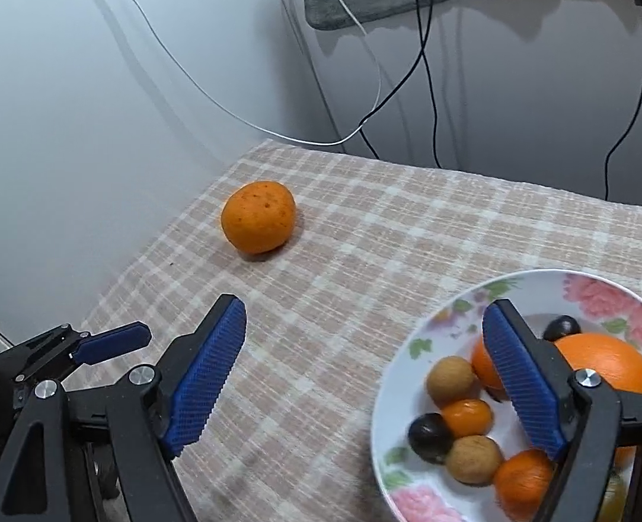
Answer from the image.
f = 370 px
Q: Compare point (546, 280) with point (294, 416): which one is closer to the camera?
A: point (546, 280)
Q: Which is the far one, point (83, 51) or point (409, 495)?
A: point (83, 51)
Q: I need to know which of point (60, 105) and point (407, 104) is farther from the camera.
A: point (407, 104)
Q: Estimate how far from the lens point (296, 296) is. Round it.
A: 12 in
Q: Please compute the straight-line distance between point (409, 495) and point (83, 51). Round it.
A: 19 in
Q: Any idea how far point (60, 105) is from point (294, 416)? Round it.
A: 15 in
